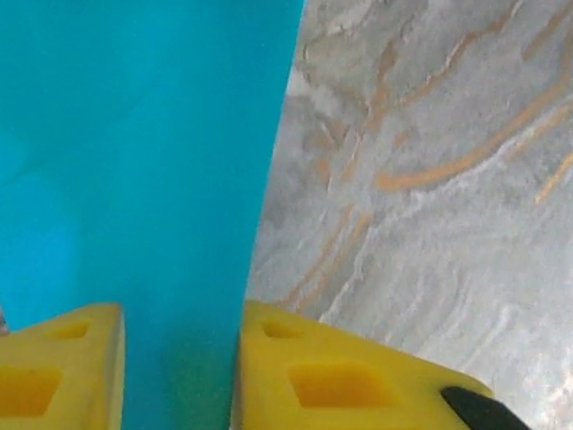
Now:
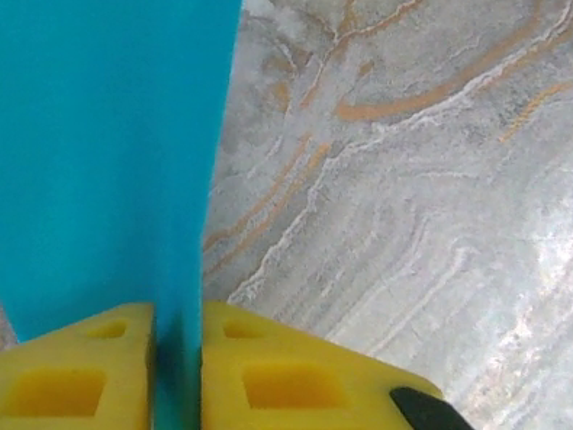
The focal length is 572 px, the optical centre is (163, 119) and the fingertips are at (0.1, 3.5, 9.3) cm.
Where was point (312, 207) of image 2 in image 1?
[359, 274]
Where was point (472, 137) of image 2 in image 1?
[508, 199]
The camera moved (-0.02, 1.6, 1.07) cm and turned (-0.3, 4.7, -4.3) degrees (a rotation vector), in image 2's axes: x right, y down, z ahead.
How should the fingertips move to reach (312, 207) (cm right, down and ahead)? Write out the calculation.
In image 1: (359, 274)
Lens distortion: small
Corrected for the turn = (359, 274) rotated by (0.3, -4.7, 4.3) degrees = (296, 279)
Parallax in y = 279 - 207 = 72 px
Pixels from centre = 279 - 119 = 160 px
Depth = (focal length * move down - pixels from centre * move ahead) / parallax = (572 * 1.6 - 160 * 1.07) / 72 = (915.2 - 171.2) / 72 = 744 / 72 = 10.3 cm
Right of the camera = (x - centre x) * depth / focal length = (312 - 163) * 10.3 / 572 = 2.7 cm
Down from the camera = (y - centre y) * depth / focal length = (207 - 119) * 10.3 / 572 = 1.6 cm
From the fingertips = (right, down, depth) - fingertips = (2.7, 1.6, 10.3) - (0.1, 3.5, 9.3) = (2.6, -1.9, 1.0) cm
Is that point where the fingertips would close? no
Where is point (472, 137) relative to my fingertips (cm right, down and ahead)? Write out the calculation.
In image 1: (508, 199)
Lens distortion: small
Corrected for the turn = (508, 199) rotated by (0.3, -4.7, 4.3) degrees = (440, 215)
Parallax in y = 215 - 137 = 78 px
Pixels from centre = 215 - 119 = 96 px
Depth = (focal length * move down - pixels from centre * move ahead) / parallax = (572 * 1.6 - 96 * 1.07) / 78 = (915.2 - 102.72) / 78 = 812.48 / 78 = 10.4 cm
Right of the camera = (x - centre x) * depth / focal length = (472 - 163) * 10.4 / 572 = 5.6 cm
Down from the camera = (y - centre y) * depth / focal length = (137 - 119) * 10.4 / 572 = 0.3 cm
From the fingertips = (right, down, depth) - fingertips = (5.6, 0.3, 10.4) - (0.1, 3.5, 9.3) = (5.5, -3.2, 1.1) cm
Is that point where the fingertips would close? no
